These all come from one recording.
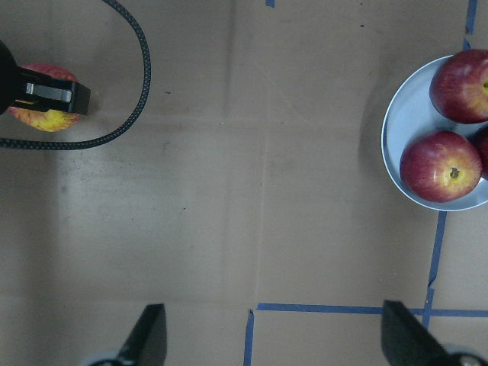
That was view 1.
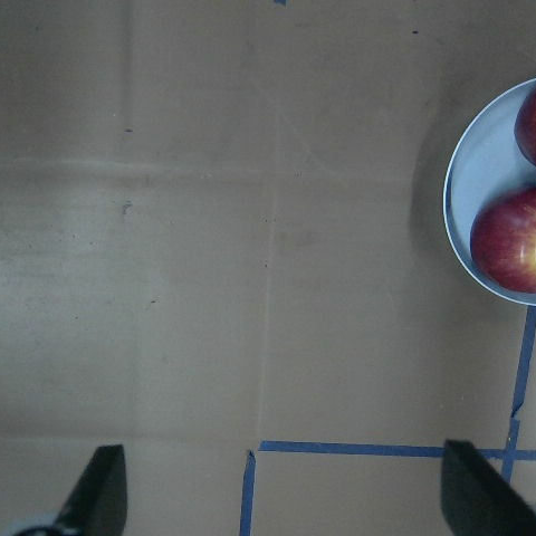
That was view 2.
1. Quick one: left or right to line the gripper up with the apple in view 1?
right
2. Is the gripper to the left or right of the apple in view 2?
left
